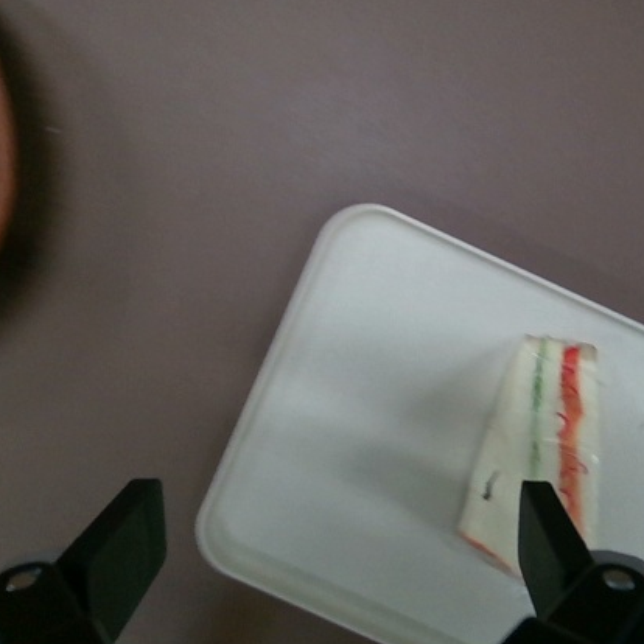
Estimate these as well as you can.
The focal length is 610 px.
Query: How far must the fingertips go to be at the tray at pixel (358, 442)?
a: 23.5cm
b: 49.4cm
c: 34.1cm
Result: a
Query: Check whether the sandwich sits less than 30cm away from the jaw tips.
a: Yes
b: No
Result: a
